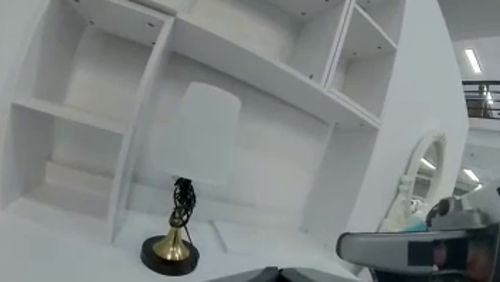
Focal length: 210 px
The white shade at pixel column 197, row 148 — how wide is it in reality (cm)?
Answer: Roughly 12.4 cm.
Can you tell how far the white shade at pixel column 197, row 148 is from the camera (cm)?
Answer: Somewhere near 36.8 cm.
